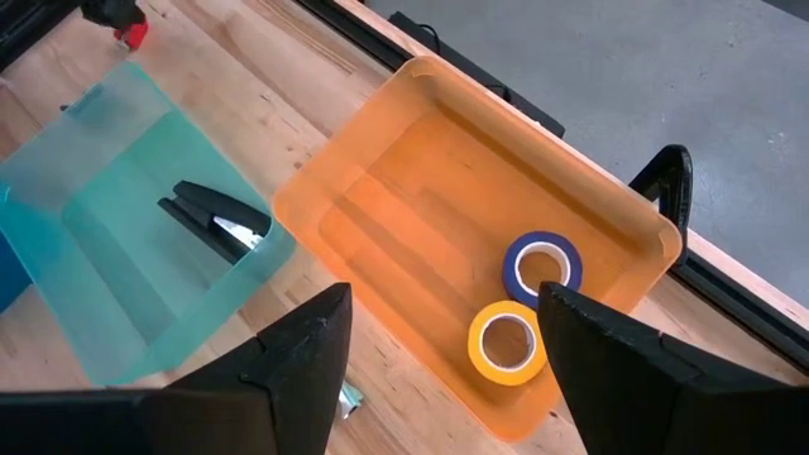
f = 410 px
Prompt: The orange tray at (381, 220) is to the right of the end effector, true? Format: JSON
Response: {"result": false}

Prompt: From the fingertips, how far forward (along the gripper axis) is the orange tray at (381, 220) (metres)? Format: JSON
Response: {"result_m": 0.263}

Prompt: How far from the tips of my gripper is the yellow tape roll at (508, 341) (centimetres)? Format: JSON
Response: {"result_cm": 24.4}

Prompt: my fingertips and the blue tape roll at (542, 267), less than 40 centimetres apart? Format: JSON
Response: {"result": true}

